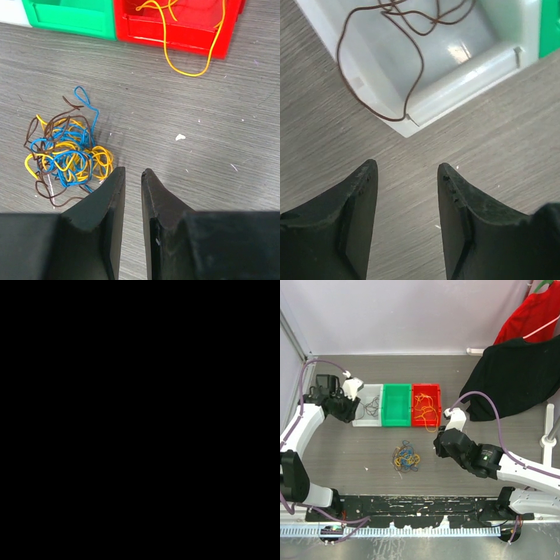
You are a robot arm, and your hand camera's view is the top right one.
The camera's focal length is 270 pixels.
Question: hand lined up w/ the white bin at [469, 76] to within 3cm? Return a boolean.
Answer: false

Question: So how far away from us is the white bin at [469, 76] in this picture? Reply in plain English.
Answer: I'd estimate 19.5cm.

